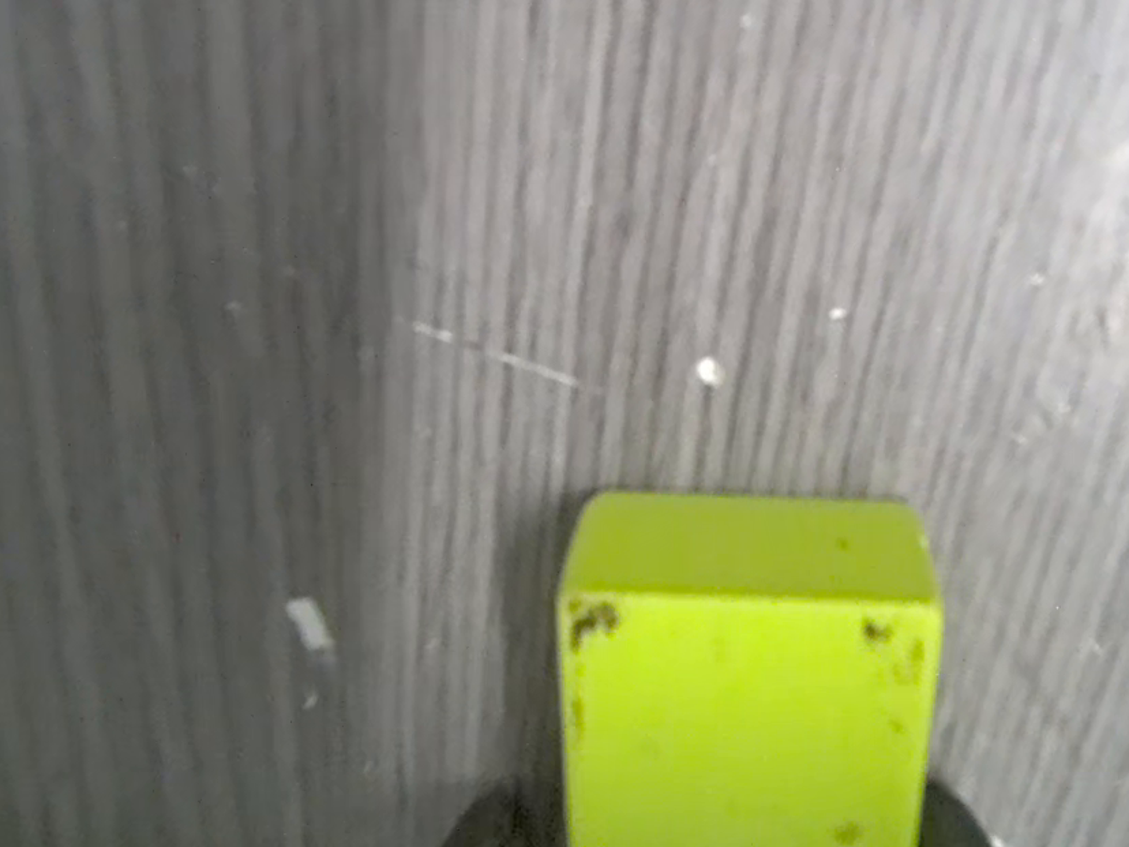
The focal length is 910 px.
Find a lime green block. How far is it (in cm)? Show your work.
Location: (741, 615)
Opposite edges: (568, 821), (917, 834)
Size in pixels = sqrt((917 - 568)^2 + (834 - 821)^2) = 349 px
Physical size: about 2.9 cm
Distance = focal length * physical size / size in pixels = 910 * 2.9 / 349 = 7.6 cm
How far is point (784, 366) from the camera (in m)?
0.08
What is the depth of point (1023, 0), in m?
0.07
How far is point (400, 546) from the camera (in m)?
0.09
